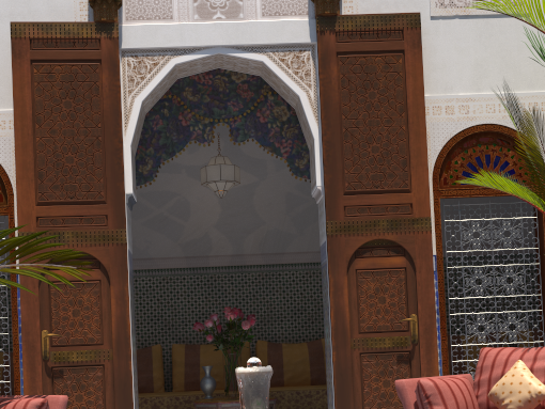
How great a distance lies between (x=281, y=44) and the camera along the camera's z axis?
533 cm

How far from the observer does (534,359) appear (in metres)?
4.15

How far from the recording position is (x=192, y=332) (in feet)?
24.0

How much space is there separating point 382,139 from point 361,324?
1.02m

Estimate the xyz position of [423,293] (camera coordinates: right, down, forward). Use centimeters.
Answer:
(82, 48, 509)

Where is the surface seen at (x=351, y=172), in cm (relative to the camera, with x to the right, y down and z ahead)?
(43, -17, 518)

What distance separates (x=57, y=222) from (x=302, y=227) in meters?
2.87

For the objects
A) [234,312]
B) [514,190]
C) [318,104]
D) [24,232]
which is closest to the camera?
[514,190]

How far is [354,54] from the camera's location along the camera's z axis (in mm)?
5287

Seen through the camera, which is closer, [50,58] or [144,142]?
[50,58]

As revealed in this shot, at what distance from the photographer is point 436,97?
5337 millimetres

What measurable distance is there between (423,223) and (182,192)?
2815 millimetres

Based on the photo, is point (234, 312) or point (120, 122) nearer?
point (120, 122)

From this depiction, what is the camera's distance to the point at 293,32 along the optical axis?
5331 mm

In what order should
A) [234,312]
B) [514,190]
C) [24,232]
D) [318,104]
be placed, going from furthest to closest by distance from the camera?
[234,312], [318,104], [24,232], [514,190]

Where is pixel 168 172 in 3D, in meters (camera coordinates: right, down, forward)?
(-0.83, -0.25, 7.52)

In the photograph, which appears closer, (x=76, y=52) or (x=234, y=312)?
(x=76, y=52)

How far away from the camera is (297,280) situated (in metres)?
7.44

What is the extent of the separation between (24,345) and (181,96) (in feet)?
5.58

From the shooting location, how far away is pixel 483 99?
5.35m

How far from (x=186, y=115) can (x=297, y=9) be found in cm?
87

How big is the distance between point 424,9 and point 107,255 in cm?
224

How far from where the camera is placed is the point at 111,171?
16.7 ft
